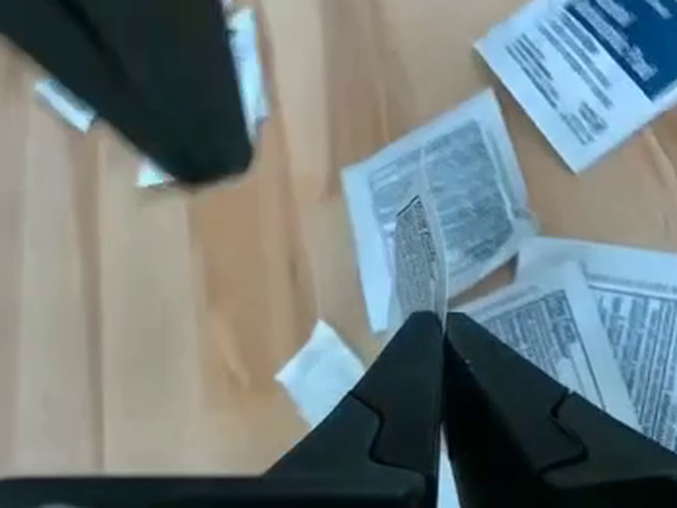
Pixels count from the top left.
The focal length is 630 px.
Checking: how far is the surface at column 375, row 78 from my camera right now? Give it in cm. 18.4 centimetres
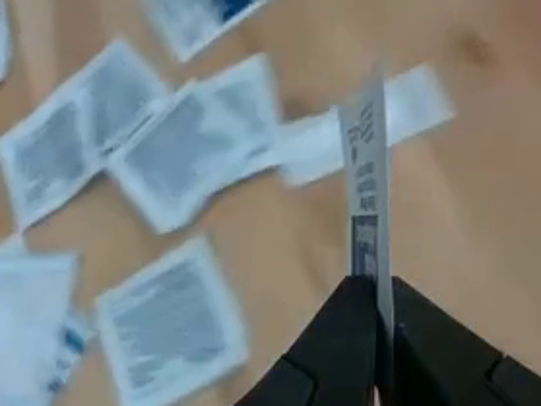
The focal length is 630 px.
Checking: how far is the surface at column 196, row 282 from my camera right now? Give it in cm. 22.2 centimetres
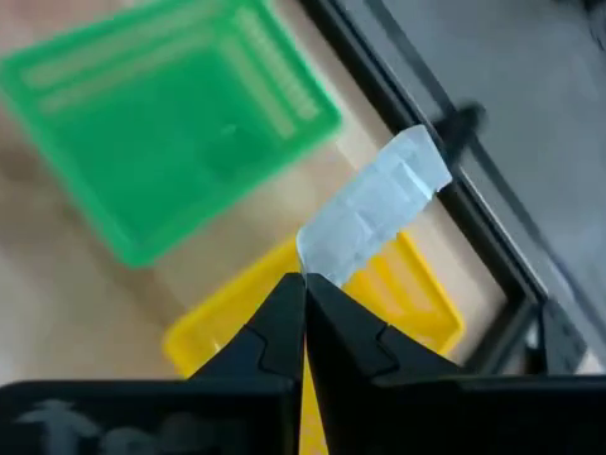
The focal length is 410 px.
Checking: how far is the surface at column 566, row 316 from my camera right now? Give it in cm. 36.8 centimetres
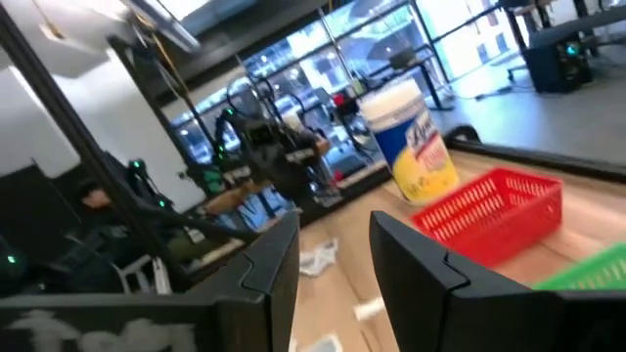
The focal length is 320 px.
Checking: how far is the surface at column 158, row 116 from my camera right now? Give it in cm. 286.5 centimetres
